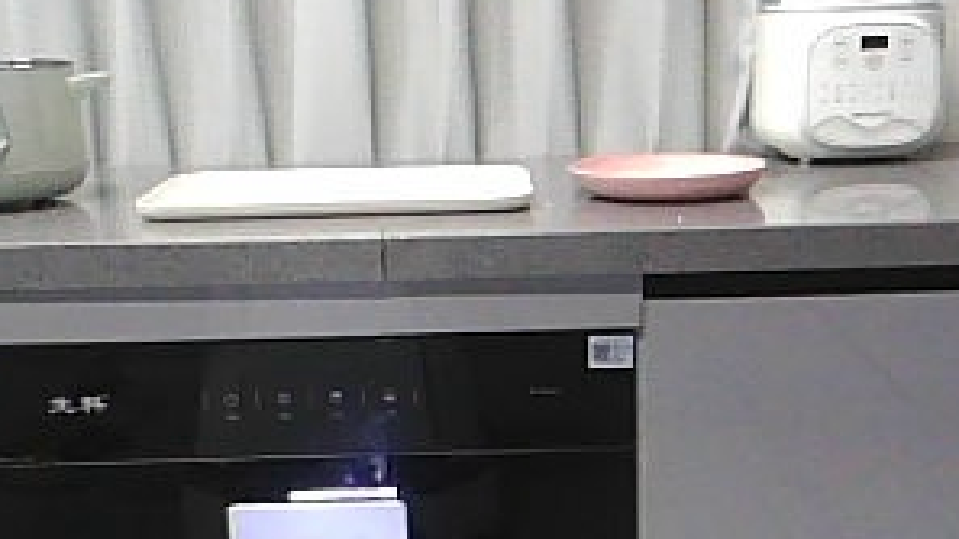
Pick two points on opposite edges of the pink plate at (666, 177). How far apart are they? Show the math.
Physical size ≈ 16.9 cm
Edge pixels: (579, 177), (757, 177)
Size in pixels = 757 - 579 = 178 px
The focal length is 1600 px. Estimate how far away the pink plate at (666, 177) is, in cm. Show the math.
Distance from the camera = focal length × physical size / size in pixels = 1600 × 16.9 / 178 = 151.9 cm
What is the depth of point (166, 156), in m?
1.970
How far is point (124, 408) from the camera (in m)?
1.421
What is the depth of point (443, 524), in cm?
146.2
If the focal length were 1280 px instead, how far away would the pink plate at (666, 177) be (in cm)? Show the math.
Distance from the camera = focal length × physical size / size in pixels = 1280 × 16.9 / 178 = 121.5 cm
